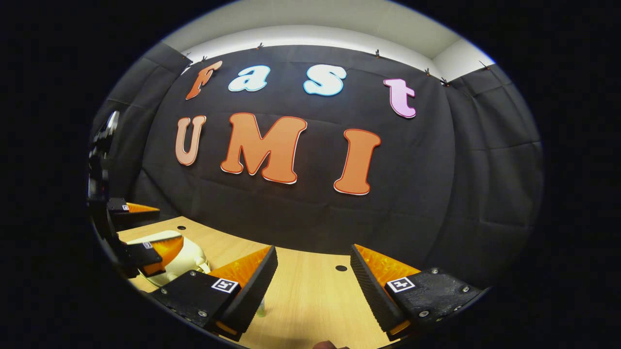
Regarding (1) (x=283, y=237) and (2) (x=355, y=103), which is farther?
(1) (x=283, y=237)

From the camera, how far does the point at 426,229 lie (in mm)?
629

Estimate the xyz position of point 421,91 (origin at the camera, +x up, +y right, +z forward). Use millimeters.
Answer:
(555, 611, 578)

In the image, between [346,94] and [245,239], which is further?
[245,239]

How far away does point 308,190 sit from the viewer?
2.187 feet

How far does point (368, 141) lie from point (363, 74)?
428 millimetres

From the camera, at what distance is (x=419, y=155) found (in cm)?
61.6

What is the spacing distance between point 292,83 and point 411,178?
0.775 meters

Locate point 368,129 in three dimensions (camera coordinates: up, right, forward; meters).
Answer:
(0.248, 0.246, 0.625)

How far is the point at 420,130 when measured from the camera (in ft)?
1.980

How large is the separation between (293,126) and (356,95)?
34.2 cm

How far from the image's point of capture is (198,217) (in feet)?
2.324

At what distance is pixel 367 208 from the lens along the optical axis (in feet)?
2.163

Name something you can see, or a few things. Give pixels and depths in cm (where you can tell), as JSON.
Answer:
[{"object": "suitcase", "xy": [187, 256]}, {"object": "table", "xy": [311, 301]}, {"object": "small pale tube", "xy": [262, 308]}, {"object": "black cloth wall", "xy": [436, 204], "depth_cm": 61.6}]

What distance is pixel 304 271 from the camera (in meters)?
0.549

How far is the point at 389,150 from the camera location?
628 millimetres

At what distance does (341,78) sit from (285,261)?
3.352 ft
